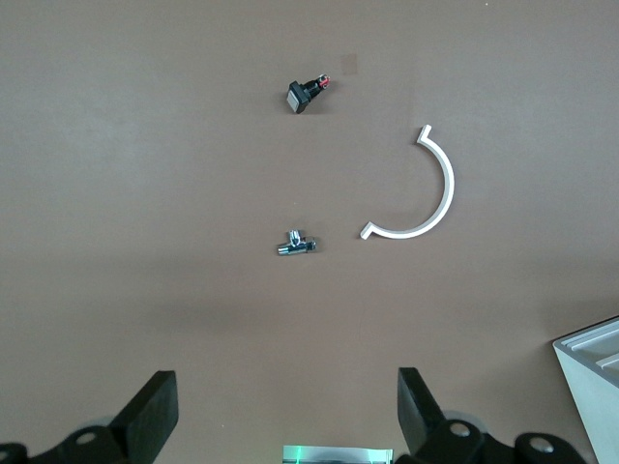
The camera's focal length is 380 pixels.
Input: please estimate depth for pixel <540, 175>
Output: 57.4 centimetres from the camera.
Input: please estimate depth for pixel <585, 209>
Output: 58.0 centimetres from the camera.
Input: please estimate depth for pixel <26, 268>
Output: 61.7 centimetres from the camera.
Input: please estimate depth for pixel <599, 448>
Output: 61.0 centimetres from the camera.
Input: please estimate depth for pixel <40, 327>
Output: 63.3 centimetres from the camera.
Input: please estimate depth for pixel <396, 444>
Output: 65.0 centimetres from the camera.
